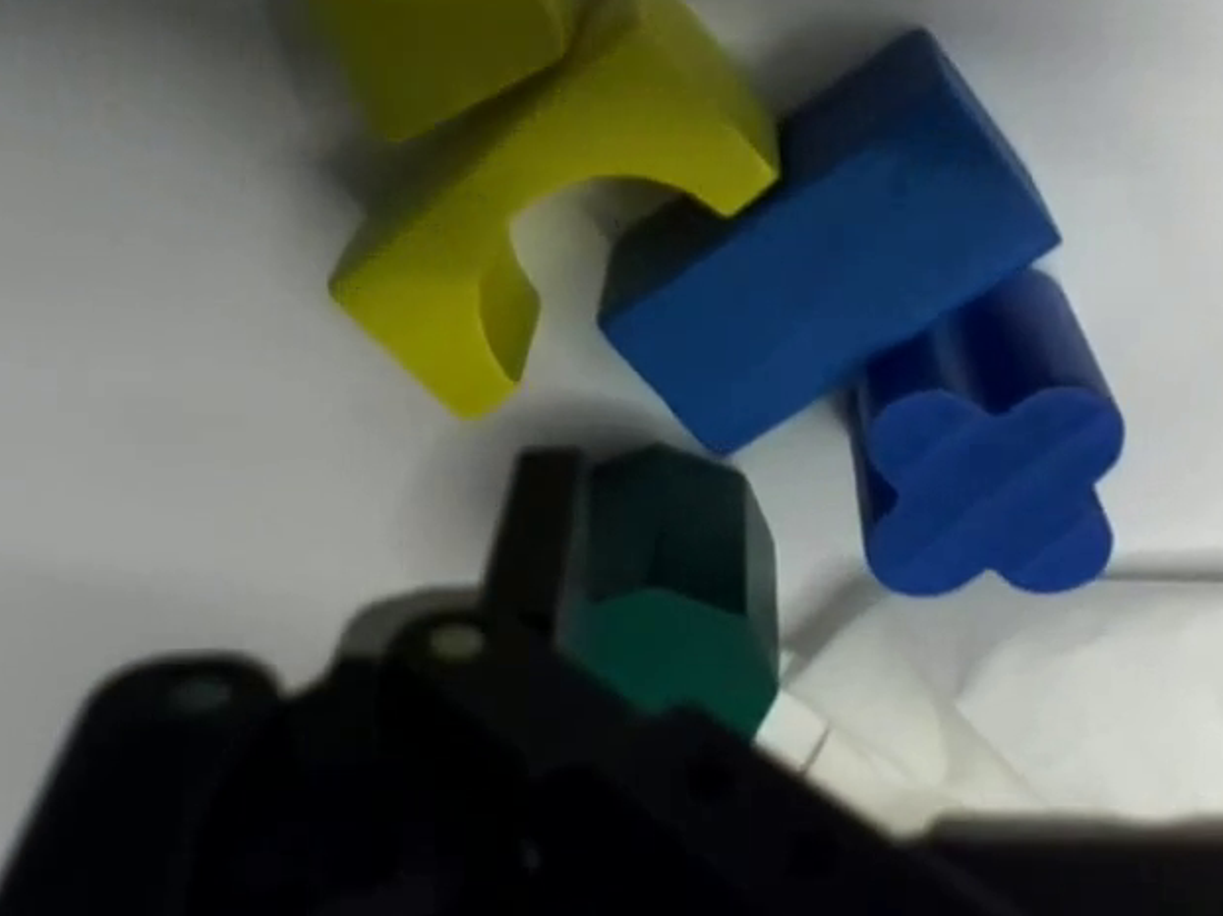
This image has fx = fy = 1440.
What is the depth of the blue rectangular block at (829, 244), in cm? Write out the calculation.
Actual size ≈ 5.7 cm
Edge pixels: (641, 376), (996, 128)
Apparent size = √((996 − 641)² + (376 − 128)²) = 433 px
Distance from the camera = focal length × actual size ÷ apparent size = 1440 × 5.7 ÷ 433 = 19.0 cm
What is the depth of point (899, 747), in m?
0.268
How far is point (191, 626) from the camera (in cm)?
26.6
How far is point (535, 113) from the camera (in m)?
0.182
